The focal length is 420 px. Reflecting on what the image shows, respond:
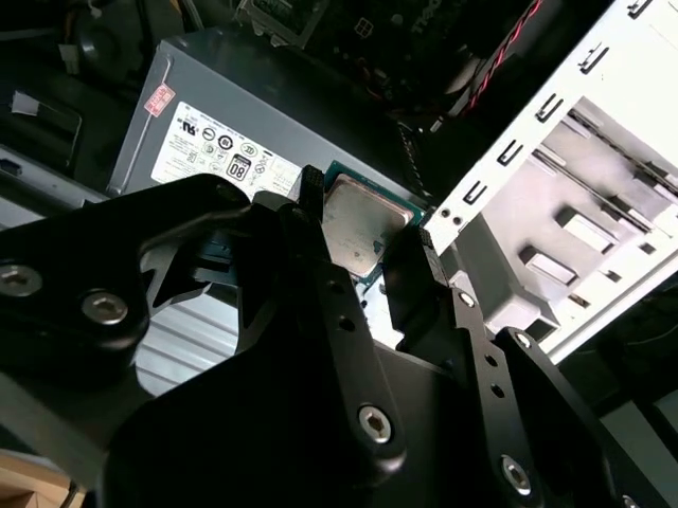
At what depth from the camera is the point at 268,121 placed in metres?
0.188

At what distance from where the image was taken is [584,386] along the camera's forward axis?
5.515ft

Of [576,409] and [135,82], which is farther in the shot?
[135,82]

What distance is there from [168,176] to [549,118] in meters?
0.172

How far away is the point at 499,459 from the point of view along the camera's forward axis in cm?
6.9

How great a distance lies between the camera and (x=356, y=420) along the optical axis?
0.062m

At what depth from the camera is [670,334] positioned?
1554 mm

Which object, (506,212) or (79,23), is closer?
(79,23)

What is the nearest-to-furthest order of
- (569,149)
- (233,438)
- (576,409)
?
(233,438)
(576,409)
(569,149)

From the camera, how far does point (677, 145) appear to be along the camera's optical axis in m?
0.349

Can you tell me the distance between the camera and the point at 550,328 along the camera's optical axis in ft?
1.318

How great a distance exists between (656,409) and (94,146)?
161.8 cm

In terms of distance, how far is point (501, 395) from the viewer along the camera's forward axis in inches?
3.44

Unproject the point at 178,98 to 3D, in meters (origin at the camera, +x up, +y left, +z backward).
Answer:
(0.067, 0.070, -0.183)

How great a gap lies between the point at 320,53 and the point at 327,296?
0.262 meters

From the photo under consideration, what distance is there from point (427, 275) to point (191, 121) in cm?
12.8

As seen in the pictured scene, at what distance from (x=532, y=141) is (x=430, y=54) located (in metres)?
0.157

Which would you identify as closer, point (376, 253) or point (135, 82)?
point (376, 253)

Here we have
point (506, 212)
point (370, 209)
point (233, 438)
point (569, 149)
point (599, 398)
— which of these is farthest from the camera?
point (599, 398)

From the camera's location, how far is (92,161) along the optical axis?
221mm

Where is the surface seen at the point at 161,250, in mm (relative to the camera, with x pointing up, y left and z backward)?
(0, 36, -86)

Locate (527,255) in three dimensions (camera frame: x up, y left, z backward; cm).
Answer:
(-0.4, -17.8, -39.4)

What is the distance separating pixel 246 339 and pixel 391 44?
264 millimetres
